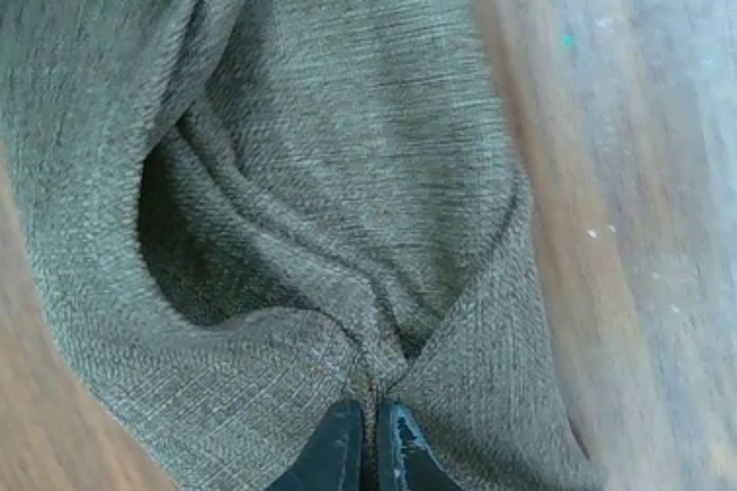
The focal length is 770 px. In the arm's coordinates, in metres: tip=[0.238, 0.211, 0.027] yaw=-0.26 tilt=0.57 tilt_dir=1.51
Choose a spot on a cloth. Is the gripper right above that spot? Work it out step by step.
Cloth: at (270, 184)
Spot straight below the gripper: (382, 384)
Offset right in the image ≈ -0.016 m
Offset up in the image ≈ 0.046 m
Image right, in the arm's axes = (cos(yaw), sin(yaw)) = (cos(-0.26), sin(-0.26)) = (0.966, -0.257)
Image up, in the arm's axes = (-sin(yaw), cos(yaw)) = (0.257, 0.966)
Move = offset right × image right + offset up × image up = -0.016 × (0.966, -0.257) + 0.046 × (0.257, 0.966) = (-0.004, 0.049) m
Target = tip + move = (0.238, 0.211) + (-0.004, 0.049) = (0.234, 0.260) m
Length of the move = √((-0.004)² + 0.049²) = 0.049 m
Lined up (within 0.02 m)? 0.049 ≥ 0.02, so no
